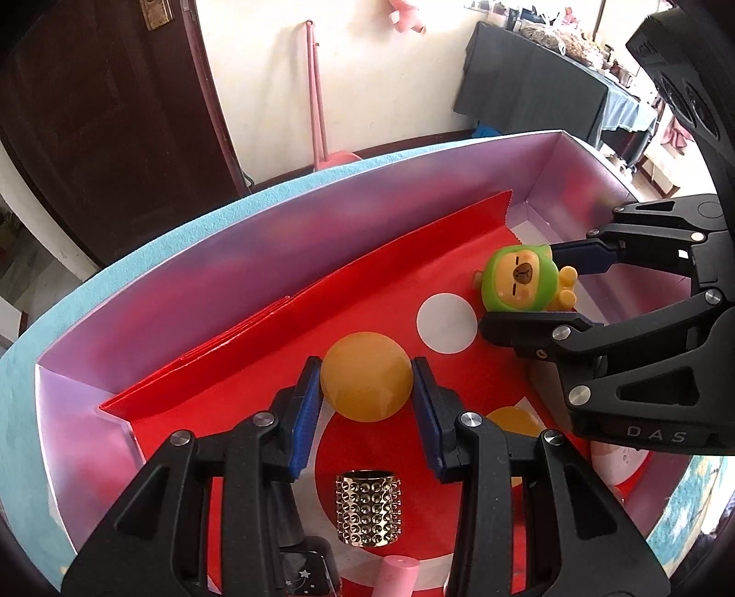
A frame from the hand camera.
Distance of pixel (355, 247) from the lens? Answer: 11.9 cm
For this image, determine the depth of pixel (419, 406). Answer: 9.7 cm
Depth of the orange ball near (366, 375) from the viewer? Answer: 10.7 cm
